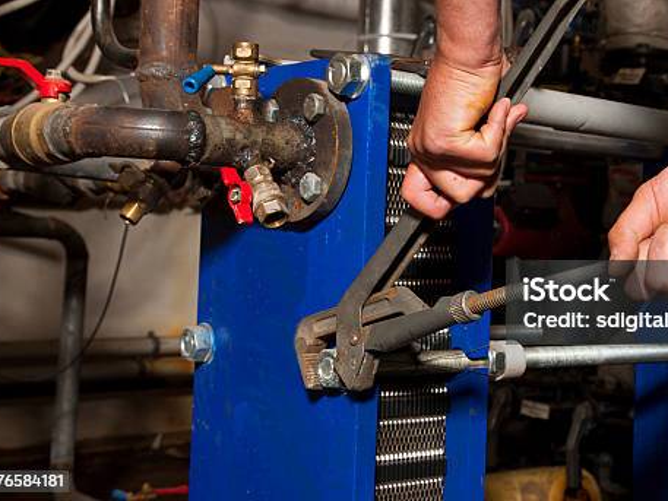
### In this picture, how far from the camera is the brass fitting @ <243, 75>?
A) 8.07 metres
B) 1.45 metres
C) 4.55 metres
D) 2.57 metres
B) 1.45 metres

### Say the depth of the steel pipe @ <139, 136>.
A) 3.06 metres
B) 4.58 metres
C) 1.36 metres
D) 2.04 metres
C) 1.36 metres

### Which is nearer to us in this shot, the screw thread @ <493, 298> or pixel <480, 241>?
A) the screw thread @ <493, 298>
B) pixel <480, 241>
A) the screw thread @ <493, 298>

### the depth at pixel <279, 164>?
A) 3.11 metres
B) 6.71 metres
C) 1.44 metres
C) 1.44 metres

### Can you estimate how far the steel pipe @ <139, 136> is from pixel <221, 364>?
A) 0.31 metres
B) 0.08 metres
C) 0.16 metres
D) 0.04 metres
A) 0.31 metres

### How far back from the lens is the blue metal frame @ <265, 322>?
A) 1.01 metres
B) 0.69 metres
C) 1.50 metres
C) 1.50 metres

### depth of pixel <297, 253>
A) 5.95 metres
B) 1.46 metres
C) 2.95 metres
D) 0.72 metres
B) 1.46 metres

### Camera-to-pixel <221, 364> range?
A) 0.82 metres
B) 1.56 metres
B) 1.56 metres

